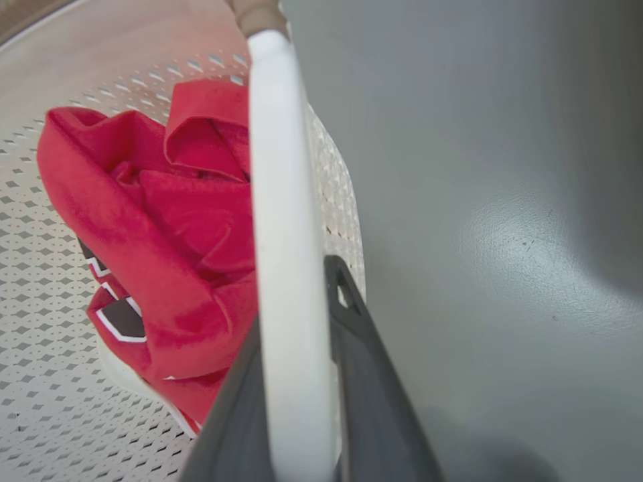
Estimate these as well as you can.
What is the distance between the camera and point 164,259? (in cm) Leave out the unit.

13.8

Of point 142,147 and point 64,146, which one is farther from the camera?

point 142,147

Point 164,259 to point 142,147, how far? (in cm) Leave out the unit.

6.5

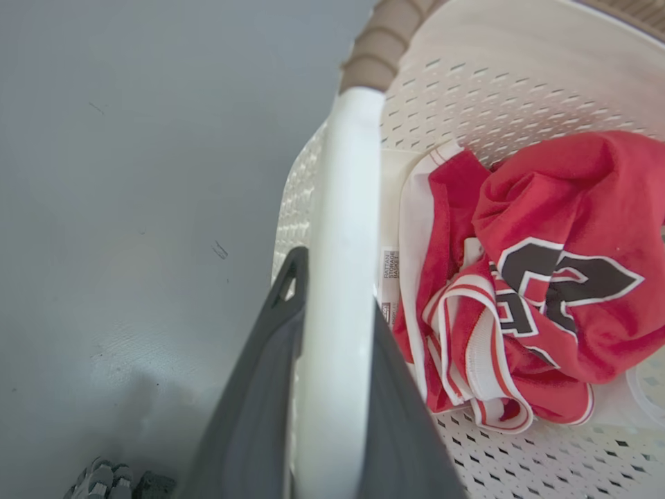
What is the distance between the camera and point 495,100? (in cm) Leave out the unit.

16.2

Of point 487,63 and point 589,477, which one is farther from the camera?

point 589,477

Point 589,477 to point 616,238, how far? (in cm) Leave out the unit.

13.6

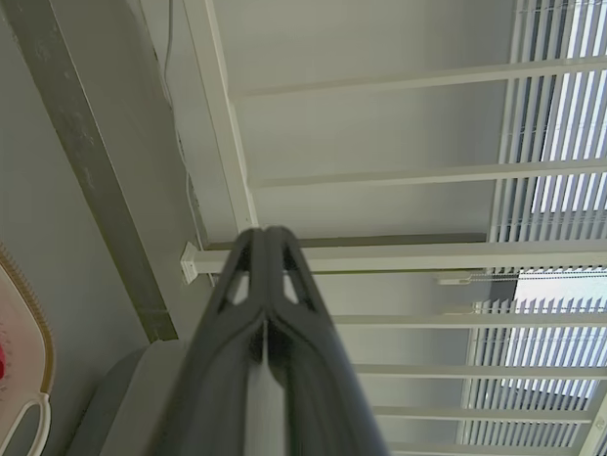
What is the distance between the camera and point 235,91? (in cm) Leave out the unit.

85.3

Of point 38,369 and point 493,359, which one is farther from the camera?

point 493,359

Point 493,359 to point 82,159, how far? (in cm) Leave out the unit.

109.5

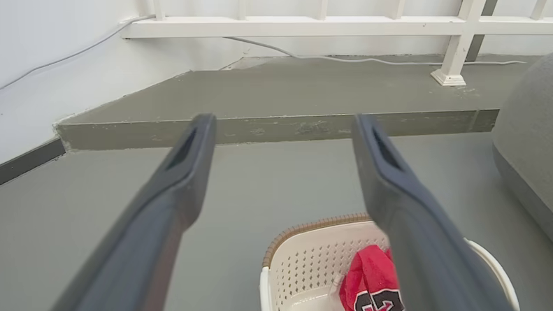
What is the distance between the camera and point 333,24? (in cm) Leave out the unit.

80.7

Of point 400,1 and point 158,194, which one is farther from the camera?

point 400,1

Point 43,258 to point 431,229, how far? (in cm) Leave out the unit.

71.5

